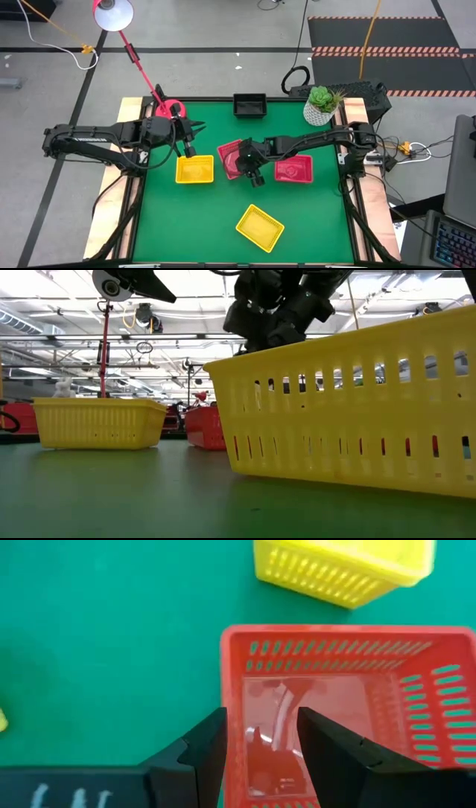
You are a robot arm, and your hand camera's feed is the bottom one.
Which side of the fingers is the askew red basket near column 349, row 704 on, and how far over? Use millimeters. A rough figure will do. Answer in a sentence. For the fingers to line up with the askew red basket near column 349, row 704, the hand should shift 72 mm right.
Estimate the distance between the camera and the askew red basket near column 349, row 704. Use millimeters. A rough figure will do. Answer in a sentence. In camera coordinates, the askew red basket near column 349, row 704 has a depth of 179 mm.
